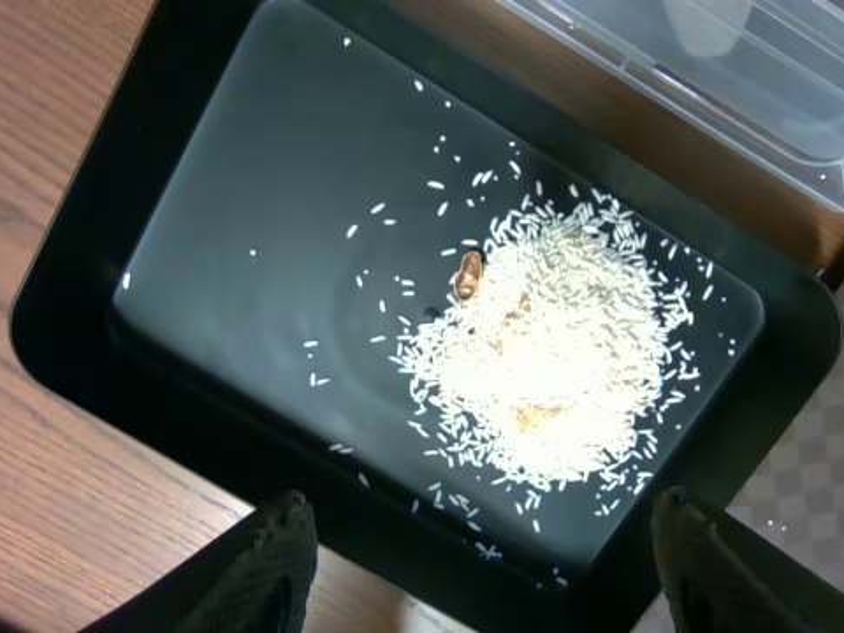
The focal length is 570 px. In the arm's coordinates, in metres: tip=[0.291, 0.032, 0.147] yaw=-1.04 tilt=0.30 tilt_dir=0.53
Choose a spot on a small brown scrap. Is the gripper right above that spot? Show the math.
Small brown scrap: pixel (466, 278)
Going straight down, the gripper lands at: (476, 342)
Gap right in the image ≈ -0.005 m
Gap up in the image ≈ 0.027 m
Image right, in the arm's axes = (cos(yaw), sin(yaw)) = (cos(-1.04), sin(-1.04)) = (0.506, -0.862)
Image up, in the arm's axes = (-sin(yaw), cos(yaw)) = (0.862, 0.506)
Move = gap right × image right + gap up × image up = -0.005 × (0.506, -0.862) + 0.027 × (0.862, 0.506) = (0.021, 0.018) m
Goal = tip + move = (0.291, 0.032) + (0.021, 0.018) = (0.312, 0.050) m
Distance to move = √(0.021² + 0.018²) = 0.028 m
Lined up (within 0.02 m)? 0.028 ≥ 0.02, so no
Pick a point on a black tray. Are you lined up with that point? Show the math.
Black tray: pixel (71, 301)
Going straight down, the gripper lands at: (476, 342)
Gap right in the image ≈ -0.167 m
Gap up in the image ≈ 0.017 m
Image right, in the arm's axes = (cos(yaw), sin(yaw)) = (cos(-1.04), sin(-1.04)) = (0.506, -0.862)
Image up, in the arm's axes = (-sin(yaw), cos(yaw)) = (0.862, 0.506)
Move = gap right × image right + gap up × image up = -0.167 × (0.506, -0.862) + 0.017 × (0.862, 0.506) = (-0.070, 0.153) m
Goal = tip + move = (0.291, 0.032) + (-0.070, 0.153) = (0.221, 0.185) m
Distance to move = √((-0.070)² + 0.153²) = 0.168 m
Lined up (within 0.02 m)? 0.168 ≥ 0.02, so no
